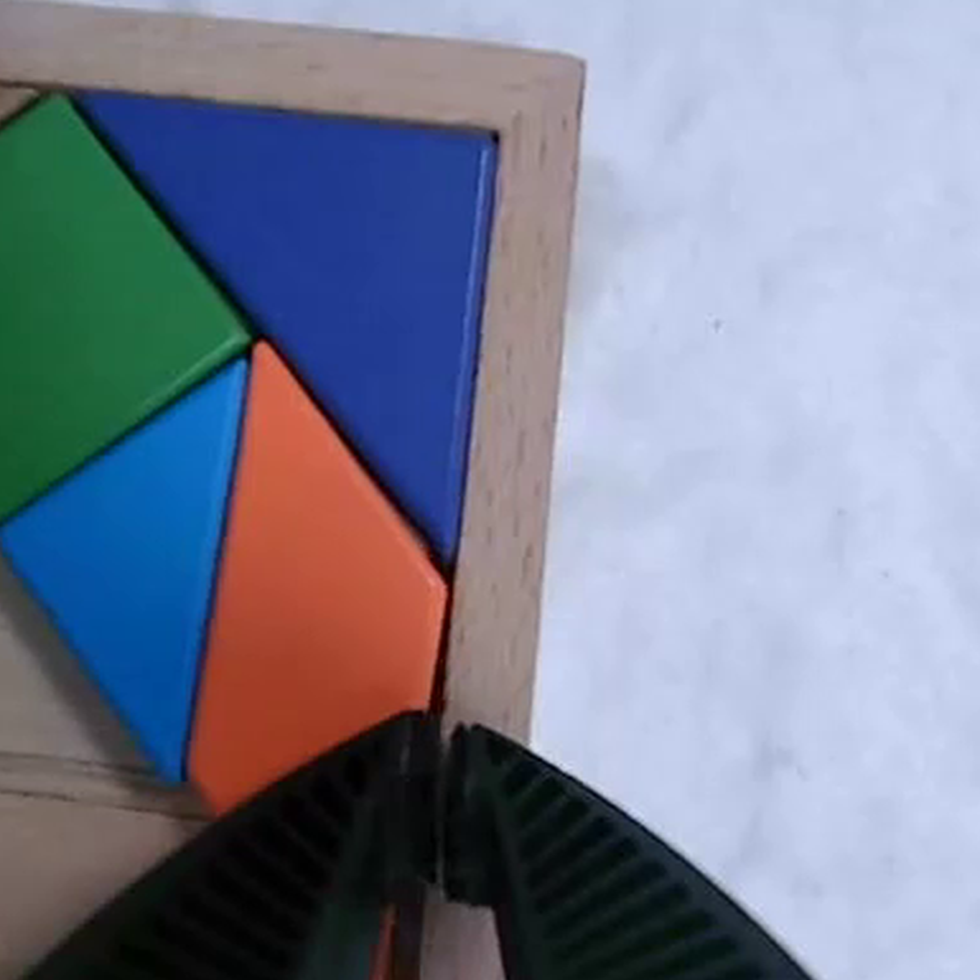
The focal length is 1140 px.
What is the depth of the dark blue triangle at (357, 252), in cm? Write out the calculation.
Actual size ≈ 3.6 cm
Endpoints: (260, 332), (495, 141)
Size in the image = sqrt((495 - 260)^2 + (332 - 141)^2) = 303 px
Depth = focal length * actual size / size in the image = 1140 * 3.6 / 303 = 13.5 cm
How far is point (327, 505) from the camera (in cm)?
13.3
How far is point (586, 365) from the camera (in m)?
0.145
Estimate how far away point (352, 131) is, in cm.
13.8
